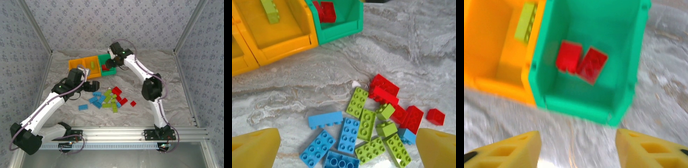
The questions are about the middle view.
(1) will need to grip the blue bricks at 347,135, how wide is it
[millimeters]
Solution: The blue bricks at 347,135: about 34 mm.
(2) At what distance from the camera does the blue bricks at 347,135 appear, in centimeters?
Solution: Maybe 26.8 cm.
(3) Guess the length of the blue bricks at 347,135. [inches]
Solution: My estimate is 2.5 in.
